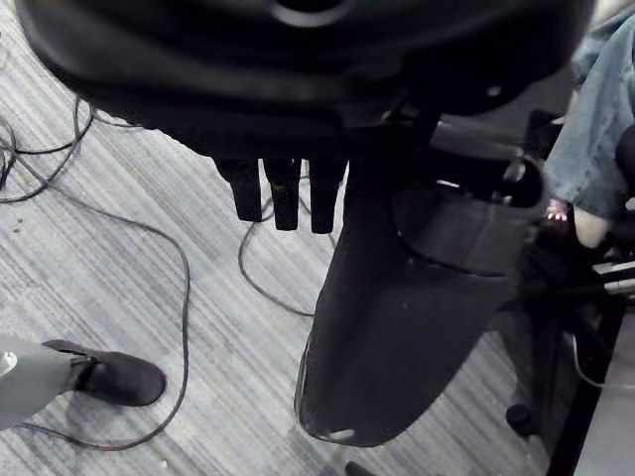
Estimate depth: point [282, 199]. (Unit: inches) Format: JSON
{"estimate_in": 5.6}

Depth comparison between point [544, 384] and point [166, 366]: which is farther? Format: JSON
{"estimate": "point [544, 384]"}

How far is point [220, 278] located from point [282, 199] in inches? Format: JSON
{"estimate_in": 20.3}

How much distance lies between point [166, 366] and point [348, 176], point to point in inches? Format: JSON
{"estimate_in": 23.5}

